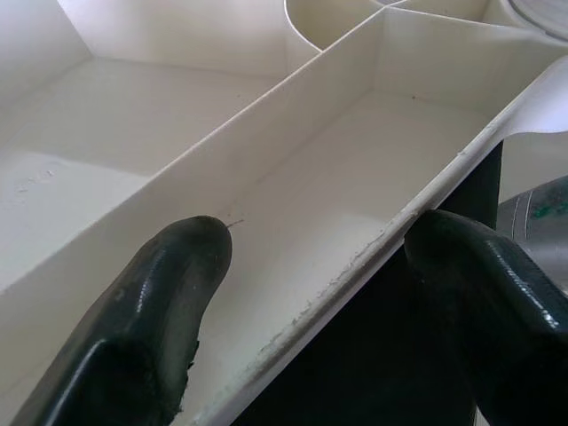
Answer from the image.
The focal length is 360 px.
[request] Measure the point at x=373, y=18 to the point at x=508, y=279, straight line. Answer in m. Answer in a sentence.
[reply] The actual distance between the point at x=373, y=18 and the point at x=508, y=279 is close to 0.140 m.
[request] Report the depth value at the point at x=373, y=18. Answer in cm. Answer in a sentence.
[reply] Along the camera's viewing axis, the point at x=373, y=18 is 16.4 cm out.
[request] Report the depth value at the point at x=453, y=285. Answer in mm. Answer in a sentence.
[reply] The point at x=453, y=285 is at a depth of 73 mm.
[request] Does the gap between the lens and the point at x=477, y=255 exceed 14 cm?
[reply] no
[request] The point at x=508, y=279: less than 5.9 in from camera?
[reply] yes
